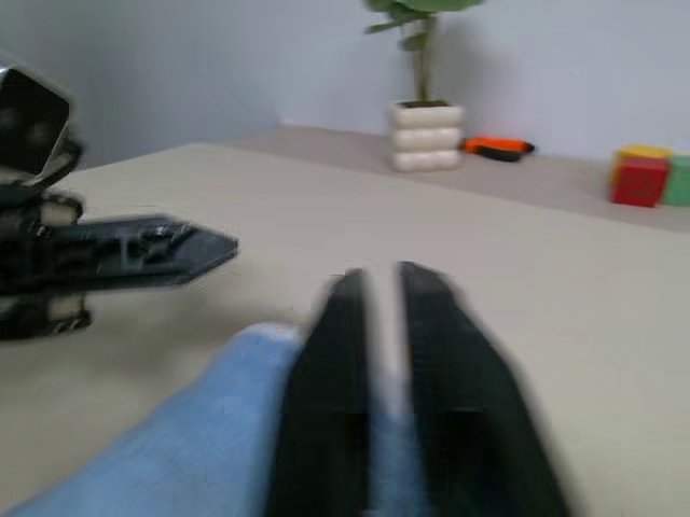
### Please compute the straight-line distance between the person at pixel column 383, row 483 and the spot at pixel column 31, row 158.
This image doesn't seem to have a person in it.

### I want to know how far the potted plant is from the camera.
55.8 cm

